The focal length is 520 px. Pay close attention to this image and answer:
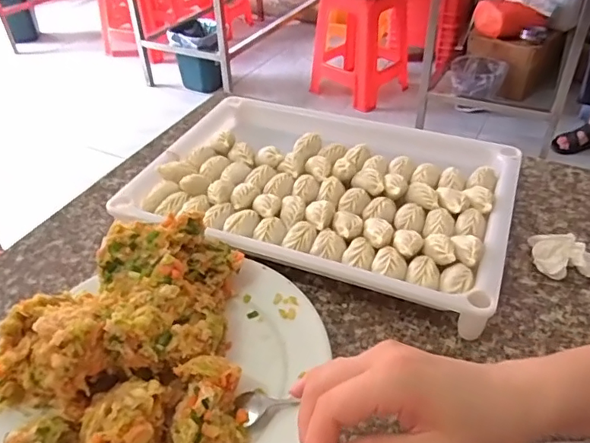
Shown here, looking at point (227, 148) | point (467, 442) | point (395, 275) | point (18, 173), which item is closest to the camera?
point (467, 442)

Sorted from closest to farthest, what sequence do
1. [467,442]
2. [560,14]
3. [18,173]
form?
[467,442] → [560,14] → [18,173]

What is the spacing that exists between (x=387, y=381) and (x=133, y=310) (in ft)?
0.693

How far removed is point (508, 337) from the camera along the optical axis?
17.29 inches

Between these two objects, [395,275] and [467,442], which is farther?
[395,275]

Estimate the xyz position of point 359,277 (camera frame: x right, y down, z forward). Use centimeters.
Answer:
(5.5, 4.8, 44.5)

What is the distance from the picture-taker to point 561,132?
2005 mm

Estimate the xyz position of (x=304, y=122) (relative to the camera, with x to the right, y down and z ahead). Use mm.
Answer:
(12, -127, 671)

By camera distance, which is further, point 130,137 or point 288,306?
point 130,137

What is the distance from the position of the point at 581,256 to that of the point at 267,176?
0.323 metres

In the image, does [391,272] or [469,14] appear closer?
[391,272]

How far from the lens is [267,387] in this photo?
39.4cm

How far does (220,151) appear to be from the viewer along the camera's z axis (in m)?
0.612

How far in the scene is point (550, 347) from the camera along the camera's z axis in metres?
0.431

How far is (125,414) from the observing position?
33.3cm

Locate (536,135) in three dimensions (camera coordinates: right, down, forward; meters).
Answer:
(0.962, -0.344, 2.045)

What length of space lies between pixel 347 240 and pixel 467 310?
0.414 feet

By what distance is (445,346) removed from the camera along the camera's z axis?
43.4cm

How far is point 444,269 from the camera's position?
1.480ft

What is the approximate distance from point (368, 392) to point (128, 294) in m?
0.225

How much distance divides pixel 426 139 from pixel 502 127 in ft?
5.385

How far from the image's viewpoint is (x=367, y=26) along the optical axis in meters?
2.072

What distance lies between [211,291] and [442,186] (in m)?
0.262
